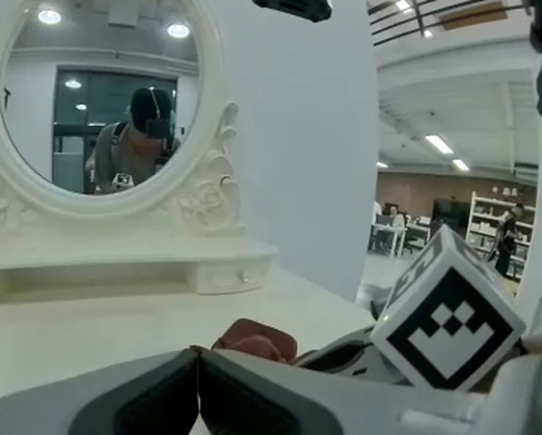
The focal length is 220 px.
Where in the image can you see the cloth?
(256, 338)

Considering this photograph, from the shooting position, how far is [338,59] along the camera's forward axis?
2.520ft

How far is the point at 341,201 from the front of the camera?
0.845m

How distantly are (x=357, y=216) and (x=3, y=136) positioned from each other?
1.084 m

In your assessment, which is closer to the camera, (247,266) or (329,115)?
(247,266)

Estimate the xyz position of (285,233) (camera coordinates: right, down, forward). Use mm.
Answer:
(45, 49, 698)

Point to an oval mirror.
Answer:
(109,103)

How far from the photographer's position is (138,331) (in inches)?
10.12

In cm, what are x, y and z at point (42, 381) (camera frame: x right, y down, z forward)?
(-22.7, 17.7, 12.0)

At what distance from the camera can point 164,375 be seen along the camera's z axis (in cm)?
6.6

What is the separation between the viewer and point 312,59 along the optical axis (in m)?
0.689

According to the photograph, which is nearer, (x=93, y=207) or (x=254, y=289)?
(x=93, y=207)

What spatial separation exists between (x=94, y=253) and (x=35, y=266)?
10.1 centimetres

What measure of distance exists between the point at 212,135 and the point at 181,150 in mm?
78

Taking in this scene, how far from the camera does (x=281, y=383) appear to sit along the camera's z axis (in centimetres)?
7.1

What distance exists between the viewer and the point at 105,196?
1.165 feet

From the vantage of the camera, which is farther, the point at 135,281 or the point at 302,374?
the point at 135,281

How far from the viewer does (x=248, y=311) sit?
0.376 metres

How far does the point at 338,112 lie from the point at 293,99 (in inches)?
8.29
